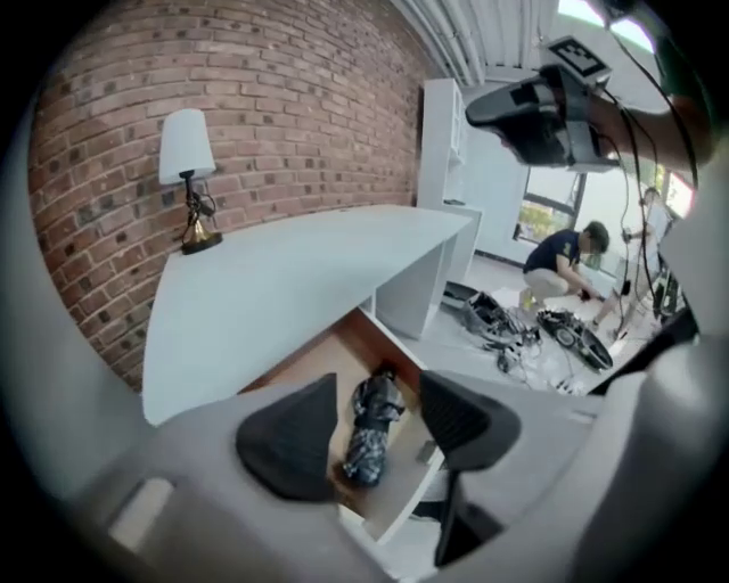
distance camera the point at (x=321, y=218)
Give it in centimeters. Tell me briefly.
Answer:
Roughly 63.5 cm.
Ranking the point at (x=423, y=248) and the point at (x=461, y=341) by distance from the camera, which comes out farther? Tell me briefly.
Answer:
My answer is the point at (x=461, y=341).
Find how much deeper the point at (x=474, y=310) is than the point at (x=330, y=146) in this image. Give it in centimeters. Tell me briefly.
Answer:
Around 46.5 cm deeper.
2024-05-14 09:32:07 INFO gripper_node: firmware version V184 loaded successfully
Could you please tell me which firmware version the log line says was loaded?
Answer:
The log line says firmware version V184 was loaded.
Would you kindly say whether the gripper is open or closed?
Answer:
The gripper is open.
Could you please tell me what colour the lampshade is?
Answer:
The lampshade is white.
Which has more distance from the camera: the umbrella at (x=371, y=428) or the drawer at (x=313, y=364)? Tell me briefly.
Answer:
My answer is the drawer.
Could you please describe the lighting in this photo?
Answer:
Bright, with daylight from the windows.
